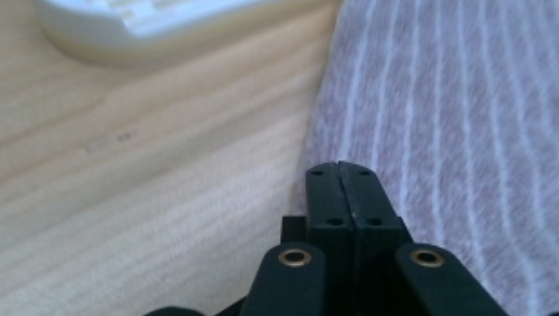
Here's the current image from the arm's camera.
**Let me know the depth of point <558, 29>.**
I'd estimate 241 mm.

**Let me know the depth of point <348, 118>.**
I'd estimate 167 mm.

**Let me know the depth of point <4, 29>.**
I'd estimate 177 mm.

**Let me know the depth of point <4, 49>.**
I'd estimate 170 mm.

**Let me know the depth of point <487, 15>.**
I'd estimate 231 mm.

